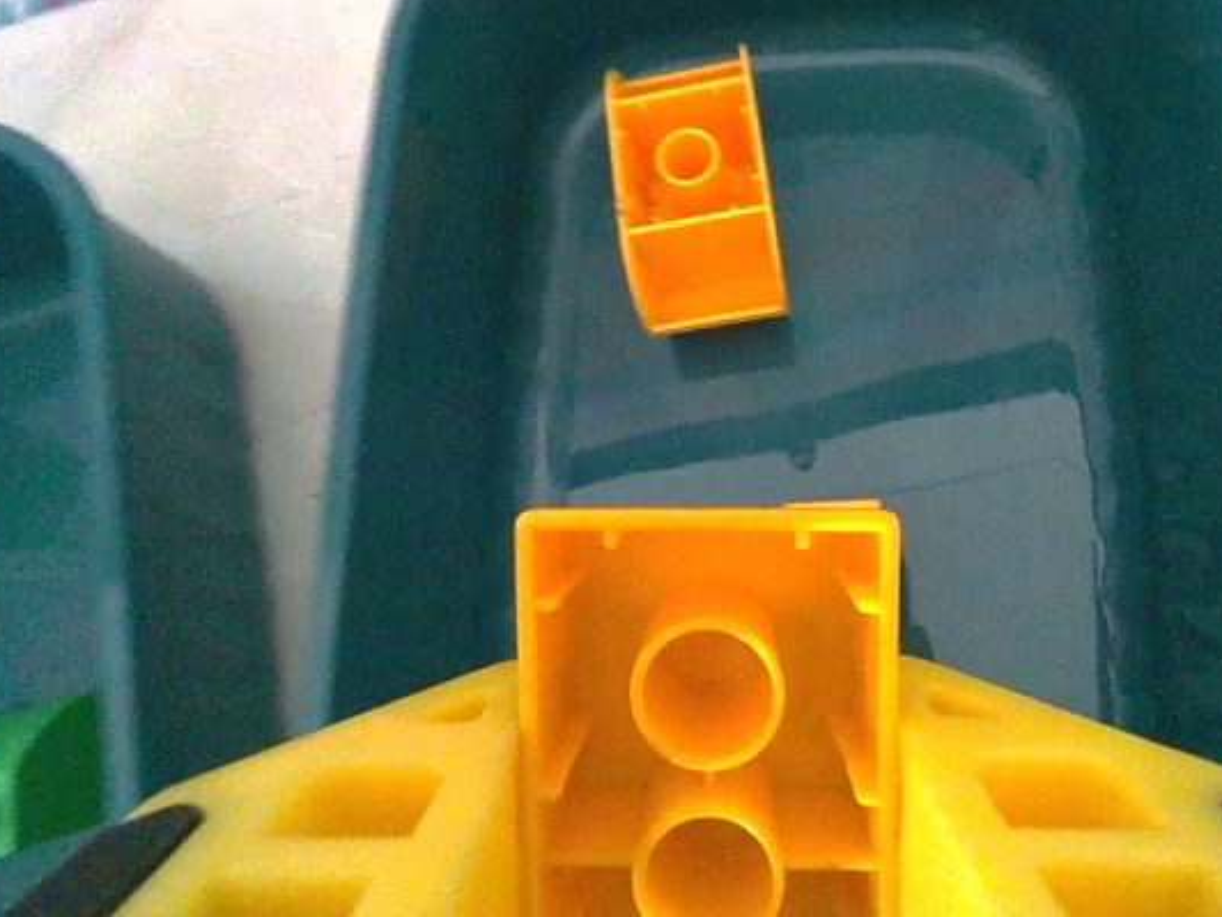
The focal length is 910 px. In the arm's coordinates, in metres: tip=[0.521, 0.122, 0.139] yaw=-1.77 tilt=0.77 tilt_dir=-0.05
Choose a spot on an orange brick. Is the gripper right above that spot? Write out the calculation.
Orange brick: at (710, 690)
Spot straight below the gripper: (706, 709)
Gap right in the image ≈ 0.002 m
Gap up in the image ≈ 0.002 m
Image right, in the arm's axes = (cos(yaw), sin(yaw)) = (cos(-1.77), sin(-1.77)) = (-0.198, -0.980)
Image up, in the arm's axes = (-sin(yaw), cos(yaw)) = (0.980, -0.198)
Move = gap right · image right + gap up · image up = 0.002 · (-0.198, -0.980) + 0.002 · (0.980, -0.198) = (0.002, -0.002) m
New position = tip + move = (0.521, 0.122) + (0.002, -0.002) = (0.523, 0.120) m
Length of the move = √(0.002² + (-0.002)²) = 0.003 m
Lined up (within 0.02 m)? 0.003 < 0.02, so yes
